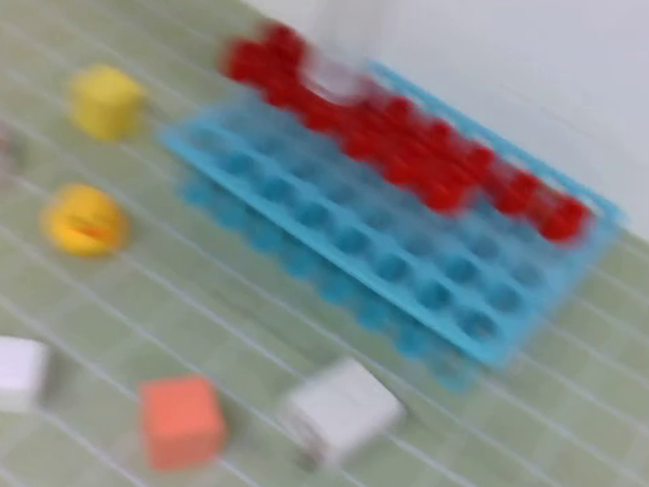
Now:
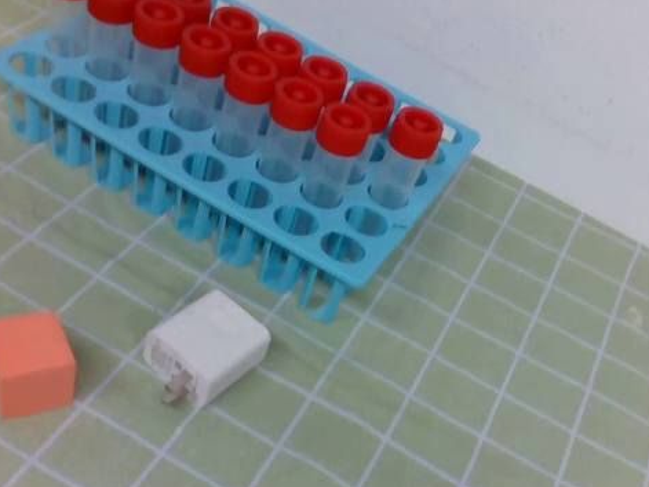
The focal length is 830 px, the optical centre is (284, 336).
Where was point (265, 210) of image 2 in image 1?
[405, 284]
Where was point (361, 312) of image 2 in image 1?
[493, 384]
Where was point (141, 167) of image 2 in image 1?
[291, 238]
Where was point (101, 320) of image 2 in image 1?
[245, 380]
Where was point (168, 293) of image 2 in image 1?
[307, 356]
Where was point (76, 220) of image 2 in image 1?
[229, 282]
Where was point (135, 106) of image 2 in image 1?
[293, 181]
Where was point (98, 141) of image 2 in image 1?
[253, 209]
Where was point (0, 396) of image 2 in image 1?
[154, 451]
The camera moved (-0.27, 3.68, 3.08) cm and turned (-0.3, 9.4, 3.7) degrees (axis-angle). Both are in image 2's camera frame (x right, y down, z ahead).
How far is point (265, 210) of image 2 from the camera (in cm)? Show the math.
Same point in image 1: (405, 284)
Lens distortion: small
Corrected for the turn = (405, 284) rotated by (0.3, -9.4, -3.7) degrees = (264, 277)
Disparity in y = 277 - 210 = 67 px
Pixels from centre = 277 - 336 = -59 px
Depth = (focal length * move down - pixels from centre * move ahead) / disparity = (830 * 3.68 - (-59) * 3.08) / 67 = (3054.4 - (-181.72)) / 67 = 3236.12 / 67 = 48.3 cm
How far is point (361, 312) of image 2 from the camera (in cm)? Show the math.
Same point in image 1: (493, 384)
Lens distortion: small
Corrected for the turn = (493, 384) rotated by (0.3, -9.4, -3.7) degrees = (355, 369)
Disparity in y = 369 - 312 = 57 px
Pixels from centre = 369 - 336 = 33 px
Depth = (focal length * move down - pixels from centre * move ahead) / disparity = (830 * 3.68 - 33 * 3.08) / 57 = (3054.4 - 101.64) / 57 = 2952.76 / 57 = 51.8 cm
